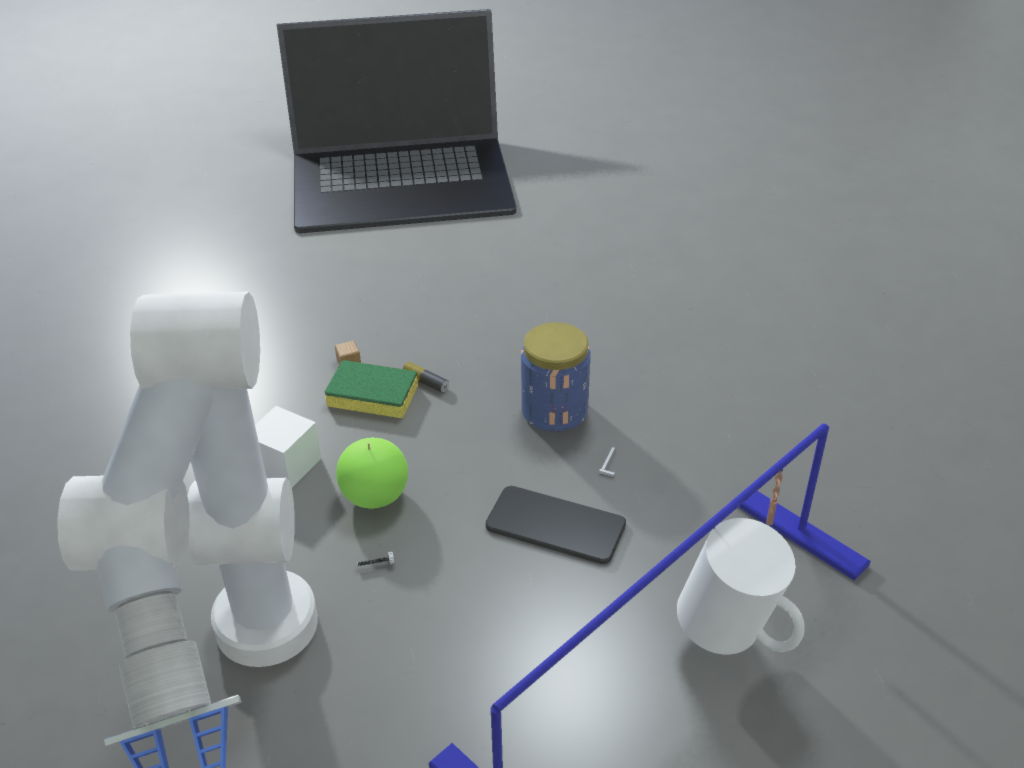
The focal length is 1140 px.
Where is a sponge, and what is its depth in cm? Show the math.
Position in the image: (371, 389)
Edges: (330, 382), (412, 395)
Apparent size = sqrt((412 - 330)^2 + (395 - 382)^2) = 83 px
Real size ≈ 10.9 cm
Distance = focal length * real size / apparent size = 1140 * 10.9 / 83 = 149.7 cm
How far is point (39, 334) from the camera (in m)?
1.588
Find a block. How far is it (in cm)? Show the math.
Position in the image: (287, 444)
Edges: (281, 408), (297, 481)
Apparent size = sqrt((297 - 281)^2 + (481 - 408)^2) = 75 px
Real size ≈ 9.0 cm
Distance = focal length * real size / apparent size = 1140 * 9.0 / 75 = 136.8 cm
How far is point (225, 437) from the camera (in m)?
0.986
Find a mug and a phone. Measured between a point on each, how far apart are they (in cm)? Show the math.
Mug: at (739, 589), depth ≈ 104.7 cm
Phone: at (556, 524), depth ≈ 129.7 cm
Offset across the image ≈ 16.1 cm
Depth offset = 129.7 - 104.7 = 25.0 cm
Distance = sqrt(offset across the image^2 + depth offset^2) = sqrt(16.1^2 + 25.0^2) = 29.7 cm
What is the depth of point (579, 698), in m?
1.132
